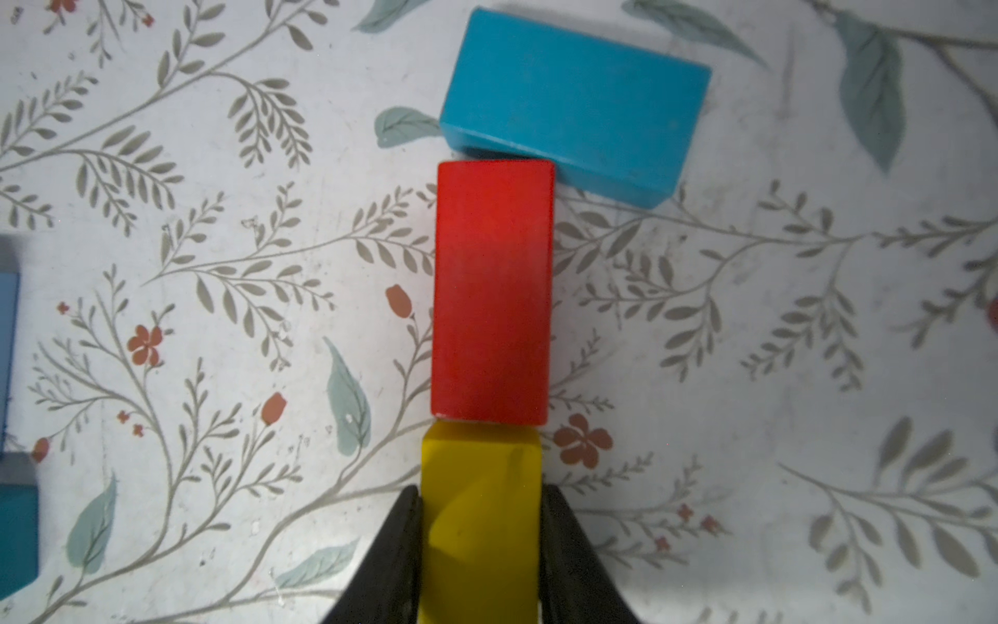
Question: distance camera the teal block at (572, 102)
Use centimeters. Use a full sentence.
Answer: Relative to the camera, the teal block at (572, 102) sits at a depth of 8.5 centimeters.

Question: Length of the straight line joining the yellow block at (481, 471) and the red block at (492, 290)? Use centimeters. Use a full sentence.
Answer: As the crow flies, the yellow block at (481, 471) to the red block at (492, 290) is 4.0 centimeters.

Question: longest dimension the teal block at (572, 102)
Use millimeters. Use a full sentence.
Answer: In the real world, the longest dimension of the teal block at (572, 102) is about 60 millimeters.

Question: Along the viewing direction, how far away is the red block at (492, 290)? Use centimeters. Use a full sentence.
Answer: The z-distance from the camera to the red block at (492, 290) is 8.7 centimeters.

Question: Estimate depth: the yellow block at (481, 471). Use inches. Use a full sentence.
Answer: Seen from the camera, the yellow block at (481, 471) lies at a depth of 3.2 inches.

